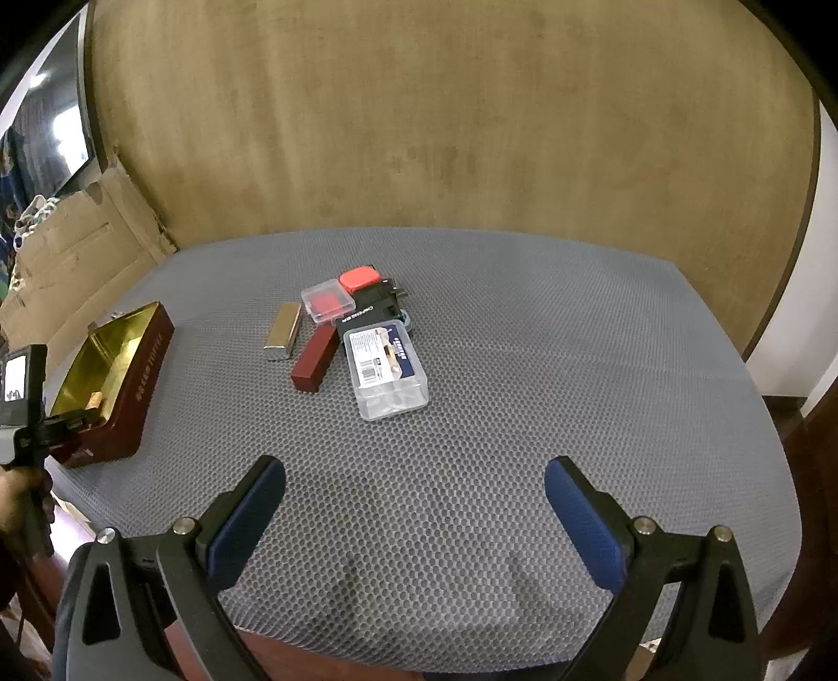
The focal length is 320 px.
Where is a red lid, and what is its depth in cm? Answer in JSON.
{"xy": [359, 279], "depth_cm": 38.4}
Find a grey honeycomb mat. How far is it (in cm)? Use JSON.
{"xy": [524, 393], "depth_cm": 27.4}
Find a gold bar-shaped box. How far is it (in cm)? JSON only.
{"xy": [283, 333], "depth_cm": 33.1}
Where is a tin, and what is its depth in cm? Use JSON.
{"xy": [147, 367], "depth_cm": 29.3}
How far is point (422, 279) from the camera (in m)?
0.414
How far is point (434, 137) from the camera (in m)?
0.443
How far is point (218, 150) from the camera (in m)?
0.460
